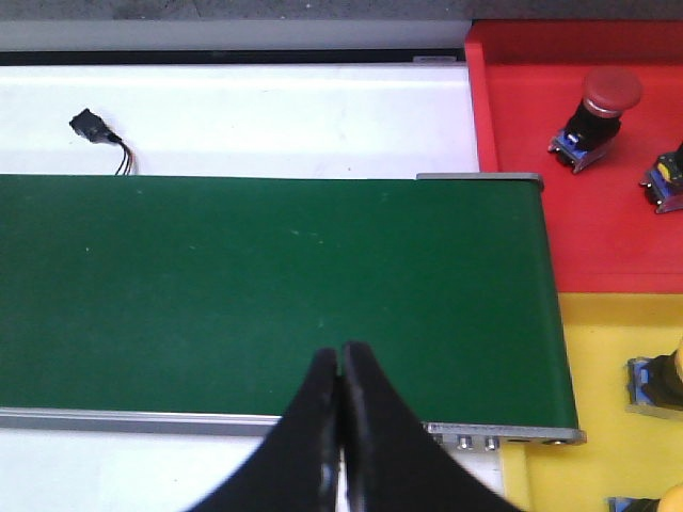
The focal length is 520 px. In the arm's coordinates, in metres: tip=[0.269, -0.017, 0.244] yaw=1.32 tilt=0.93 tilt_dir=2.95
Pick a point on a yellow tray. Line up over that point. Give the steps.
Yellow tray: at (632, 453)
Spot straight below the gripper: (379, 487)
Offset right in the image ≈ 0.148 m
Offset up in the image ≈ 0.020 m
Image right, in the arm's axes = (cos(yaw), sin(yaw)) = (cos(1.32), sin(1.32)) = (0.248, 0.969)
Image up, in the arm's axes = (-sin(yaw), cos(yaw)) = (-0.969, 0.248)
Move = offset right · image right + offset up · image up = 0.148 · (0.248, 0.969) + 0.020 · (-0.969, 0.248) = (0.017, 0.148) m
Goal = tip + move = (0.269, -0.017) + (0.017, 0.148) = (0.286, 0.131) m
Length of the move = √(0.017² + 0.148²) = 0.149 m
Already lined up (within 0.02 m)? 0.149 ≥ 0.02, so no
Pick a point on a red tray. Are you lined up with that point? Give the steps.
Red tray: at (610, 244)
Spot straight below the gripper: (379, 487)
Offset right in the image ≈ 0.173 m
Offset up in the image ≈ 0.159 m
Image right, in the arm's axes = (cos(yaw), sin(yaw)) = (cos(1.32), sin(1.32)) = (0.248, 0.969)
Image up, in the arm's axes = (-sin(yaw), cos(yaw)) = (-0.969, 0.248)
Move = offset right · image right + offset up · image up = 0.173 · (0.248, 0.969) + 0.159 · (-0.969, 0.248) = (-0.111, 0.207) m
Goal = tip + move = (0.269, -0.017) + (-0.111, 0.207) = (0.158, 0.190) m
Length of the move = √((-0.111)² + 0.207²) = 0.235 m
Lined up (within 0.02 m)? 0.235 ≥ 0.02, so no
